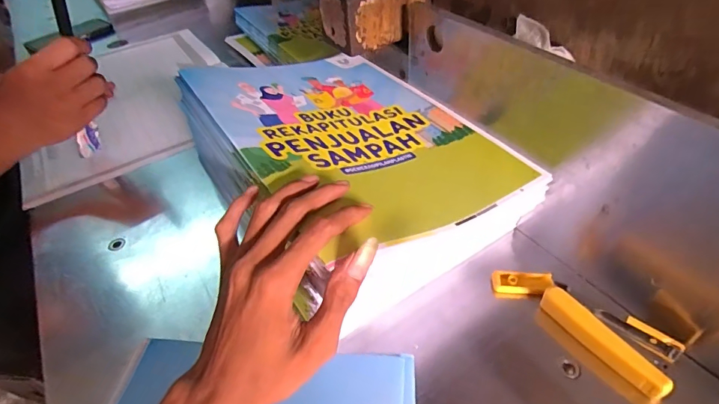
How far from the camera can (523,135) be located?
385 mm

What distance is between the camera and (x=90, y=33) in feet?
3.00

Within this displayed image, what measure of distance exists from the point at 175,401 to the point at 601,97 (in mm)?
349

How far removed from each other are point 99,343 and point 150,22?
2.989ft

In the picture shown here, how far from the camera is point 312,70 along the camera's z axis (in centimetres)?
50.9

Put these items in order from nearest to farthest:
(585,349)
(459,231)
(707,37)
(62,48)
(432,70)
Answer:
(707,37)
(585,349)
(459,231)
(432,70)
(62,48)

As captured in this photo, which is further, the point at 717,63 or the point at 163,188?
the point at 163,188

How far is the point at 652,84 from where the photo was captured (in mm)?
305

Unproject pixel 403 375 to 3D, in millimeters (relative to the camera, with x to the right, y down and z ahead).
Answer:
(34, 133, 326)

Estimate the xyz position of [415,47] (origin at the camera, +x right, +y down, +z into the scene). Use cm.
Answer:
(5.9, -16.4, 45.2)

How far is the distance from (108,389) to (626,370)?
39.7 centimetres

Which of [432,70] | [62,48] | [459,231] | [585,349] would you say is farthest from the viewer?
[62,48]

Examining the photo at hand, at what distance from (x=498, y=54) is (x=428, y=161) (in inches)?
4.26

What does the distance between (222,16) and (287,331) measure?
1164mm

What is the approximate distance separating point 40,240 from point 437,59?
18.54 inches

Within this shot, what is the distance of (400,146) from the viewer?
0.40 m

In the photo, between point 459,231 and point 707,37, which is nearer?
point 707,37

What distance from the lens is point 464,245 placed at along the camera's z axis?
402 millimetres

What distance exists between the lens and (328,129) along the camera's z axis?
1.342ft

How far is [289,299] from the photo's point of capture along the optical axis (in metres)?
0.25

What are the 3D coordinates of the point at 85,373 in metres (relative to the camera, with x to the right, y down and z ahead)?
(-0.222, 0.139, 0.345)

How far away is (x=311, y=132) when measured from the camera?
39.8 cm

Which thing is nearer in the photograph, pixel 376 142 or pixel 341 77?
pixel 376 142
